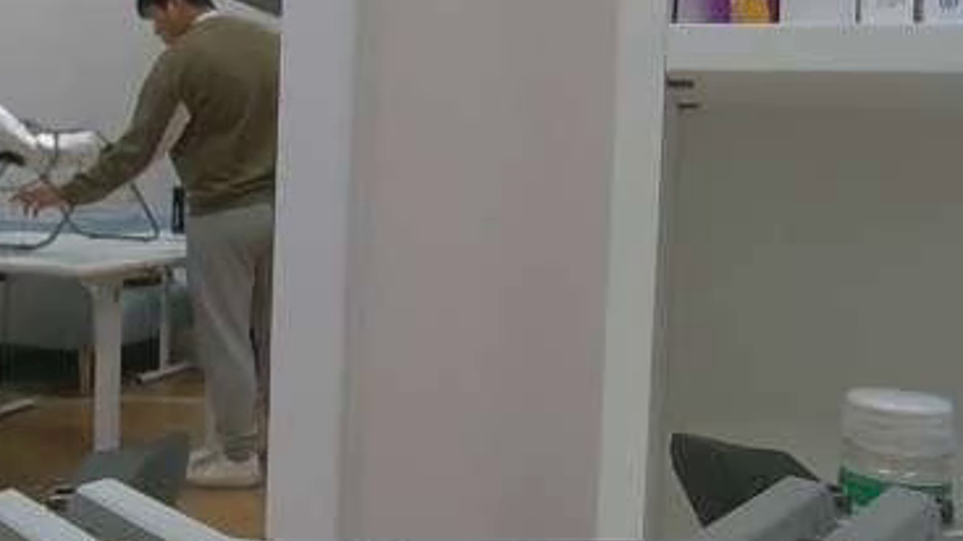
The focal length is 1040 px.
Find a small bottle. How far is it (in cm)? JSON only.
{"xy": [896, 432], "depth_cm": 38.9}
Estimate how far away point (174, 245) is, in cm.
343.7
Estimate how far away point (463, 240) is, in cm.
66.9
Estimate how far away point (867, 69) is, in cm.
36.9
